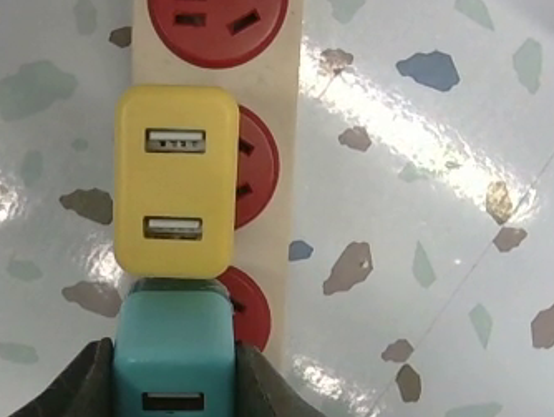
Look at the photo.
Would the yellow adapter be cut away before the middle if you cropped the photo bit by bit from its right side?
No
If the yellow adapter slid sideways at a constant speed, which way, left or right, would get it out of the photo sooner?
Left
